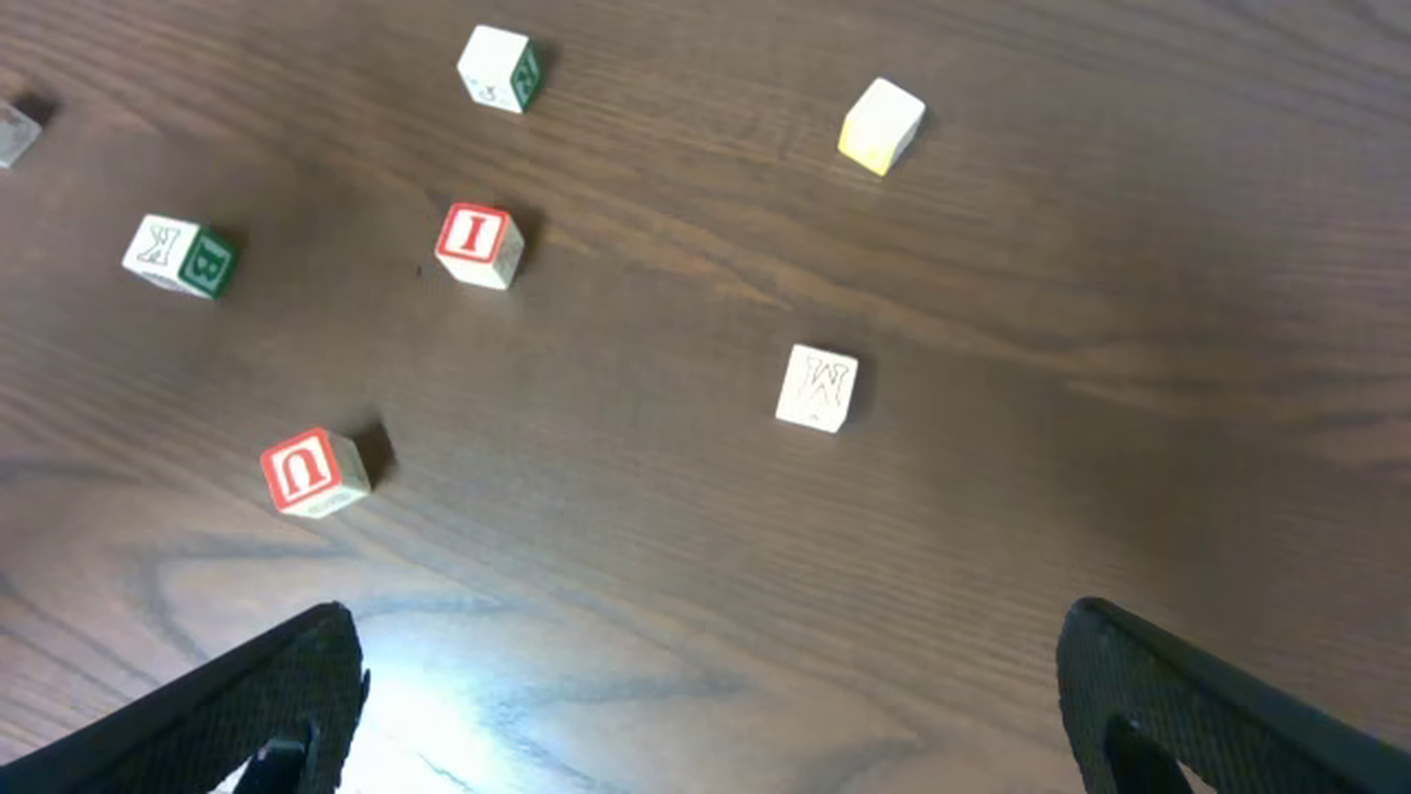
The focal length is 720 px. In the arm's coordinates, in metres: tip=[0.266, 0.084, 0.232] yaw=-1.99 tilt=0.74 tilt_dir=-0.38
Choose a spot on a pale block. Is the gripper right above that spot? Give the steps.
Pale block: at (821, 376)
Where the gripper would land: (718, 631)
Error right in the image ≈ 0.047 m
Error up in the image ≈ 0.112 m
Image right, in the arm's axes = (cos(yaw), sin(yaw)) = (cos(-1.99), sin(-1.99)) = (-0.407, -0.913)
Image up, in the arm's axes = (-sin(yaw), cos(yaw)) = (0.913, -0.407)
Move = error right * image right + error up * image up = 0.047 * (-0.407, -0.913) + 0.112 * (0.913, -0.407) = (0.083, -0.088) m
New position = tip + move = (0.266, 0.084) + (0.083, -0.088) = (0.349, -0.004) m
Length of the move = sqrt(0.083^2 + (-0.088)^2) = 0.121 m
Lined up (within 0.02 m)? 0.121 >= 0.02, so no
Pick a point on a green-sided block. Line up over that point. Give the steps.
Green-sided block: at (208, 265)
Where the gripper would land: (718, 631)
Error right in the image ≈ -0.264 m
Error up in the image ≈ 0.178 m
Image right, in the arm's axes = (cos(yaw), sin(yaw)) = (cos(-1.99), sin(-1.99)) = (-0.407, -0.913)
Image up, in the arm's axes = (-sin(yaw), cos(yaw)) = (0.913, -0.407)
Move = error right * image right + error up * image up = -0.264 * (-0.407, -0.913) + 0.178 * (0.913, -0.407) = (0.270, 0.169) m
New position = tip + move = (0.266, 0.084) + (0.270, 0.169) = (0.536, 0.253) m
Length of the move = sqrt(0.270^2 + 0.169^2) = 0.319 m
Lined up already (within 0.02 m)? 0.319 >= 0.02, so no
